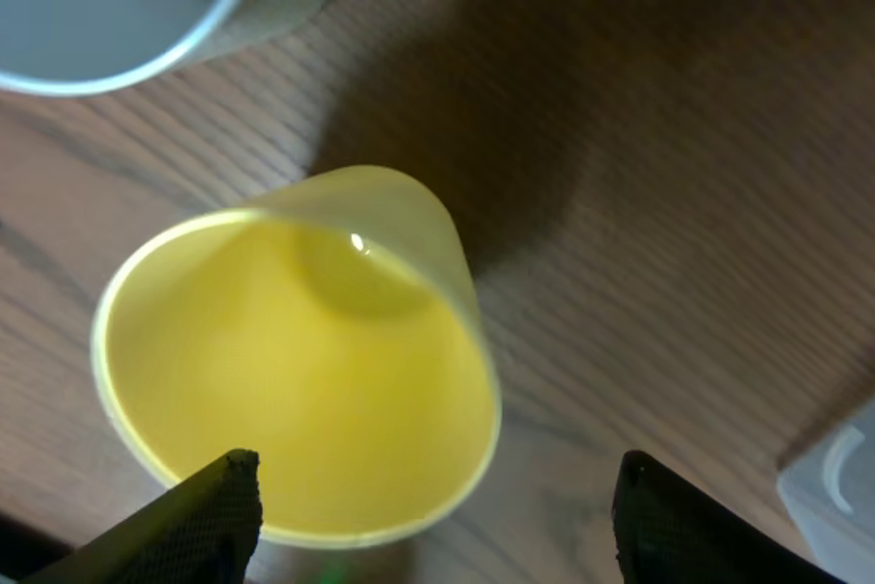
The yellow cup: left or right of the hand? -> Left
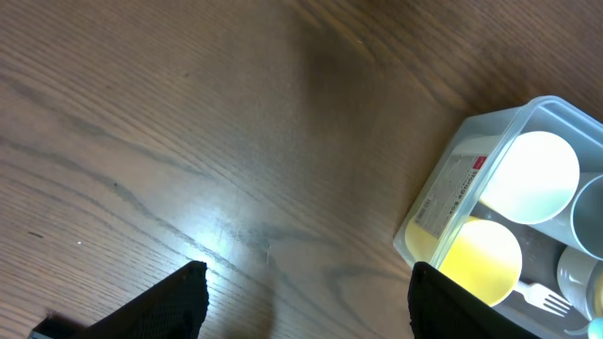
The white cup at (532, 184): left or right of the hand? -> Right
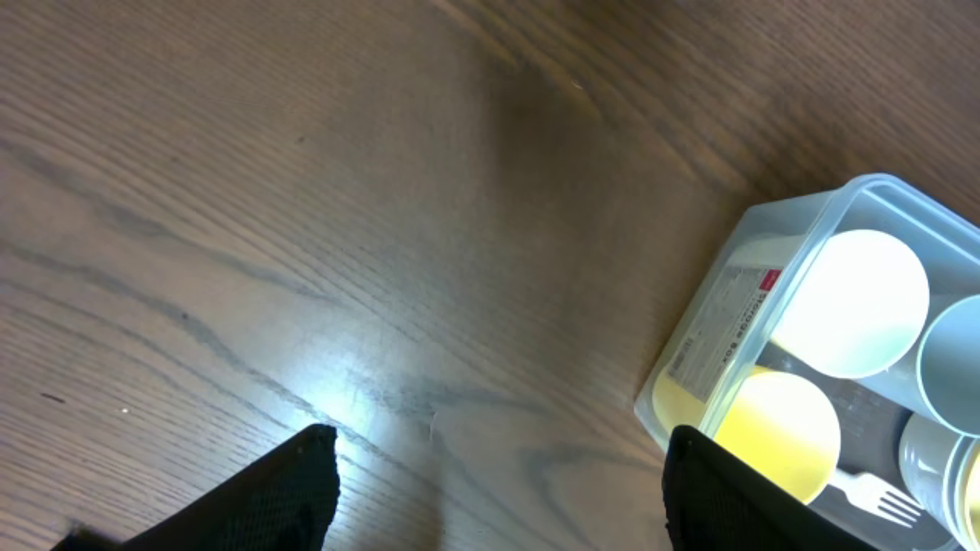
The white cup at (930, 383): left or right of the hand? -> Right
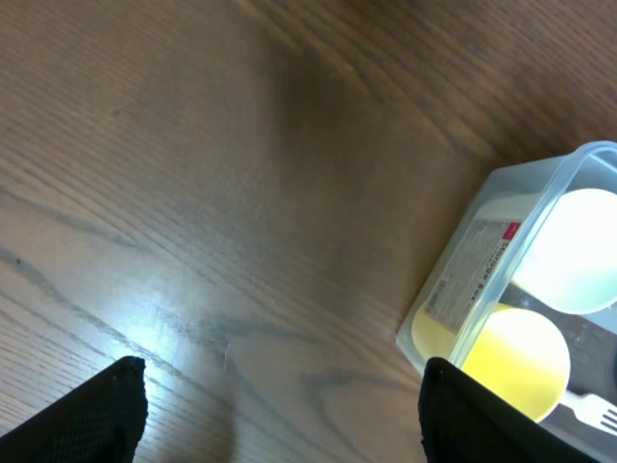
The container at (467, 284): left or right of the hand? -> Right
